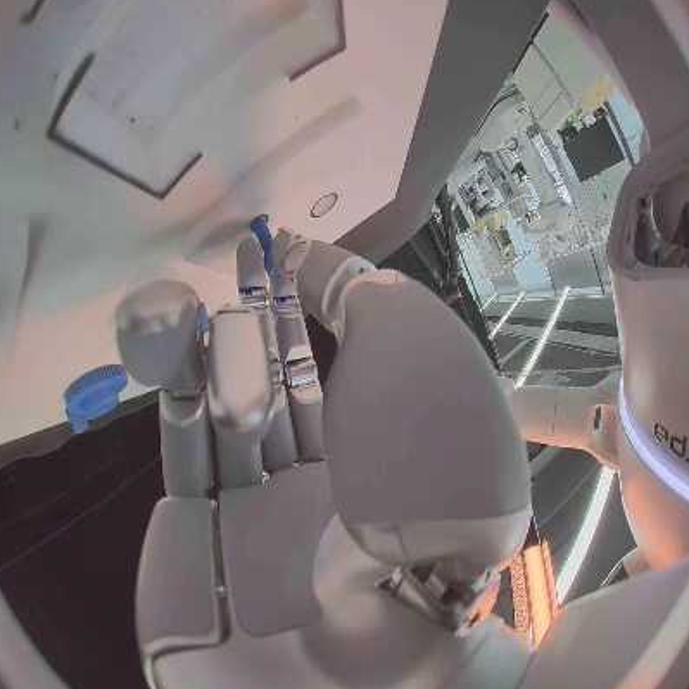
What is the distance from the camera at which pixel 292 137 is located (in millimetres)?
85

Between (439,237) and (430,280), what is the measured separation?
125mm

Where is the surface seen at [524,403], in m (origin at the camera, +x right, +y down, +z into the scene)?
(0.360, 0.101, 0.384)

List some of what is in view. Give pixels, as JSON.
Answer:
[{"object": "board", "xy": [159, 83]}, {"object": "gear", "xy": [97, 392]}]

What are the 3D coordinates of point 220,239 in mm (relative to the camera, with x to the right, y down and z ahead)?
(-70, -47, 114)

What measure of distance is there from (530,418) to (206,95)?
54.0 cm

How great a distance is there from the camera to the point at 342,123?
0.096 metres

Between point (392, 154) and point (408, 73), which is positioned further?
point (392, 154)

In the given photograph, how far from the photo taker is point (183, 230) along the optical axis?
0.295 ft

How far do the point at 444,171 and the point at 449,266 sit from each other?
15.45 inches

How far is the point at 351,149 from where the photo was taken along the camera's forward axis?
120 mm

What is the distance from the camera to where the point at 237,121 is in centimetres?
5.9

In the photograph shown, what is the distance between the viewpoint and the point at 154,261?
0.299ft

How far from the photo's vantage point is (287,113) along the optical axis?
7.2 centimetres

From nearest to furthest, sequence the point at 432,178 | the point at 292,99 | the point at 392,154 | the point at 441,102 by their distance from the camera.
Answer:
1. the point at 292,99
2. the point at 441,102
3. the point at 392,154
4. the point at 432,178

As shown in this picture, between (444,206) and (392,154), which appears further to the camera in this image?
(444,206)

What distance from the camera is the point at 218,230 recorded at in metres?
0.107

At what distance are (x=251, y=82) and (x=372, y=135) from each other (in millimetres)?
101
